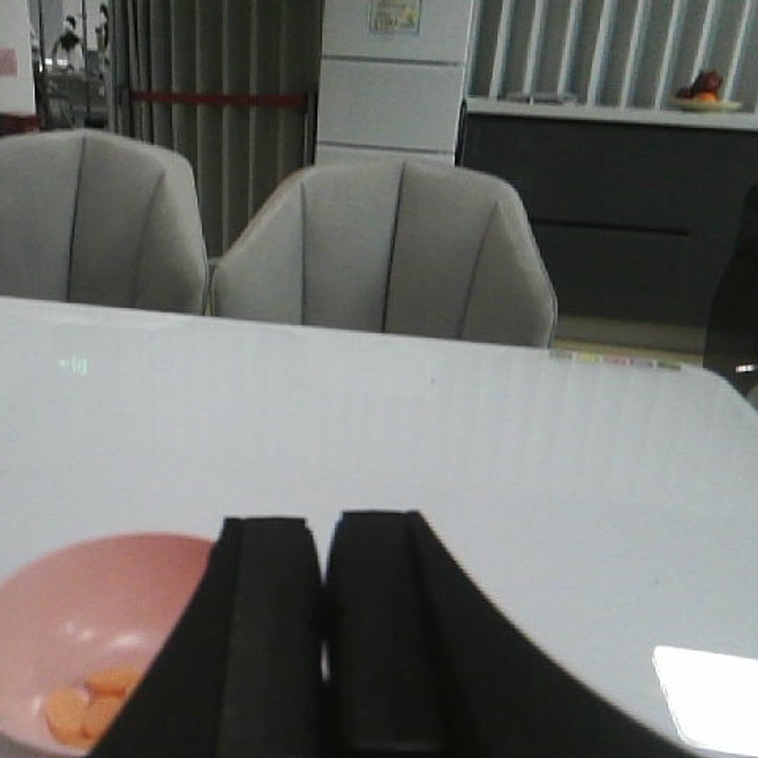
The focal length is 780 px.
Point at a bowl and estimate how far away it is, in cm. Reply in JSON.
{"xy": [93, 607], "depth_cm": 37.6}
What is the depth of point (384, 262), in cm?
117.4
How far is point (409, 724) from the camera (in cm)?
7.8
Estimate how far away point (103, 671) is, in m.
0.36
